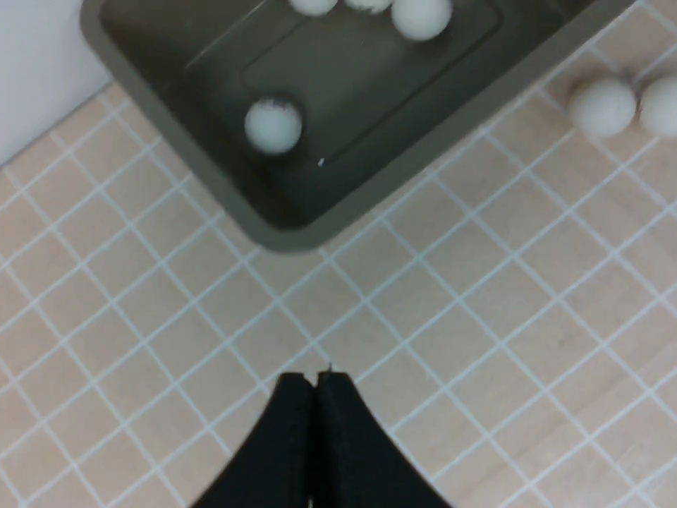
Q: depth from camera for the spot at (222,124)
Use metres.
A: Roughly 0.469 m.
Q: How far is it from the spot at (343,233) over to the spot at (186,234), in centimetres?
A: Roughly 11.5 cm.
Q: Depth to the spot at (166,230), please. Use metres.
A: Roughly 0.462 m.
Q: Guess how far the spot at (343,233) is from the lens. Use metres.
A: Roughly 0.447 m.
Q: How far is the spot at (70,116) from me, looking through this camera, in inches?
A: Roughly 19.2 in.
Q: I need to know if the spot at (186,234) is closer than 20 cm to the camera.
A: No.
